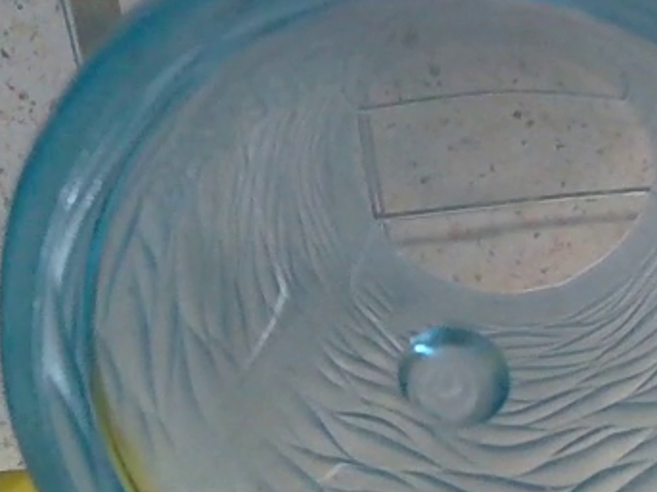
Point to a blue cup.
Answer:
[474, 339]

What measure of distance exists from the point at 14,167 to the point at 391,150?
0.119 metres

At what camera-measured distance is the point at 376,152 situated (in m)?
0.209

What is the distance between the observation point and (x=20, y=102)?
235mm

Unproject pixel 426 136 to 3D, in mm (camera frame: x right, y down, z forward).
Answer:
(27, -30, 206)

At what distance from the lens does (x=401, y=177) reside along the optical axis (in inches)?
8.28

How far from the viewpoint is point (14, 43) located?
23.0cm

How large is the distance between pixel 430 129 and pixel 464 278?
0.045 meters

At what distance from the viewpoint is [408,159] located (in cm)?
20.9

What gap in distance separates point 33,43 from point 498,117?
0.452ft

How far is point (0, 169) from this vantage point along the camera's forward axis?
0.799 ft

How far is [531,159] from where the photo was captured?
0.201 meters

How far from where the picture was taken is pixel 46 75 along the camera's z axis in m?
0.230

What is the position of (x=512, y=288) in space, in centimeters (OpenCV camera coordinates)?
(5.4, 1.2, 21.4)
